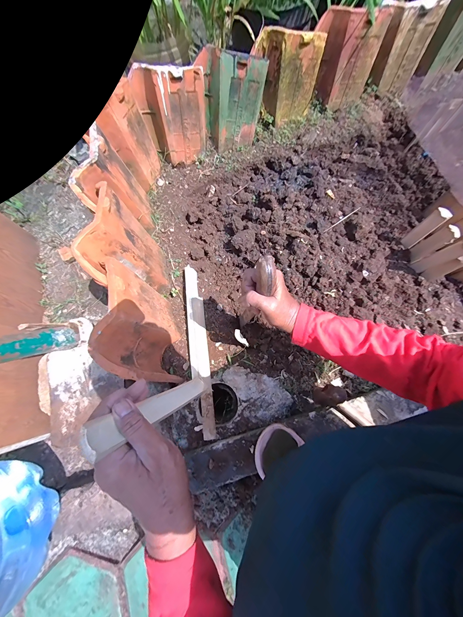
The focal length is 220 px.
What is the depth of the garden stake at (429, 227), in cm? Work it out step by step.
Opposite edges: (402, 245), (448, 209)
Real size ≈ 15.5 cm
Size in the image = √((448 − 402)² + (245 − 209)²) = 58 px
Distance = focal length × real size ÷ size in the image = 220 × 15.5 ÷ 58 = 58.8 cm
